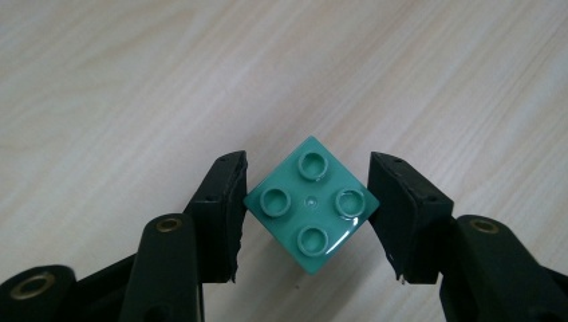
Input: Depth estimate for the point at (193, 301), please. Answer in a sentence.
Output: The depth of the point at (193, 301) is 2 in.
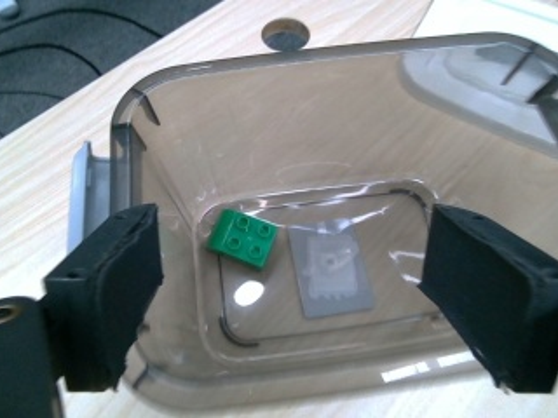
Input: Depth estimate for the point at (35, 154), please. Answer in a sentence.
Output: The depth of the point at (35, 154) is 13 in.
